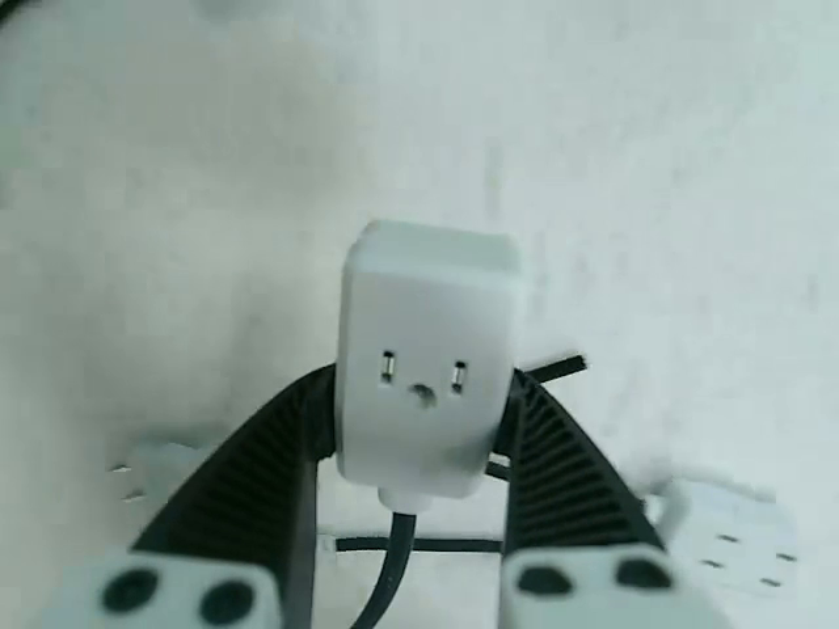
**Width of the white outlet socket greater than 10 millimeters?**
Yep

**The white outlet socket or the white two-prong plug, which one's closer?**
The white outlet socket is nearer the lens.

